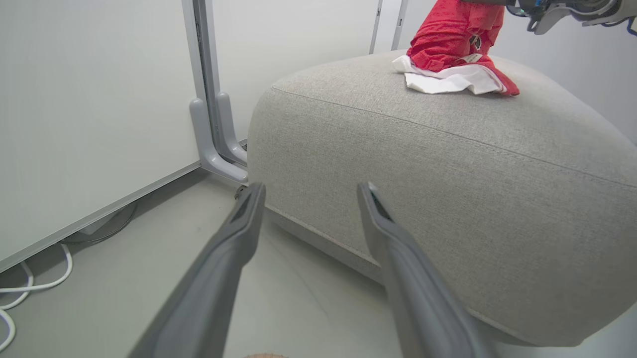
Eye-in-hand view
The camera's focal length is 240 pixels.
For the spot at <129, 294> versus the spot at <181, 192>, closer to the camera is the spot at <129, 294>.
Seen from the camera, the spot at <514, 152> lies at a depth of twenty-four centimetres.
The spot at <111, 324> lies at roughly thirty-seven centimetres from the camera.
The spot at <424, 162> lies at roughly twenty-seven centimetres from the camera.
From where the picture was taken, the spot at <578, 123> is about twenty-seven centimetres away.
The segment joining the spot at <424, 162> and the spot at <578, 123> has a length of nineteen centimetres.
